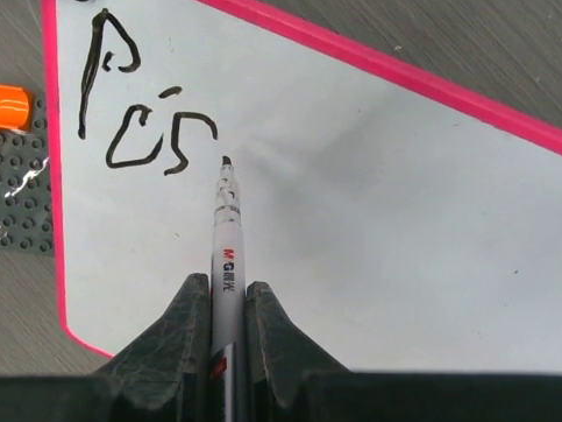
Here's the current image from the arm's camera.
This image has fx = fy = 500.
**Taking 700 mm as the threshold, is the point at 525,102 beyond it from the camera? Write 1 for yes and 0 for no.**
0

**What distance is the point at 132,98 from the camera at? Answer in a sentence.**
I'd say 197 mm.

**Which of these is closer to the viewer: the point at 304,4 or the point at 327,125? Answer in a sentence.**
The point at 327,125 is nearer.

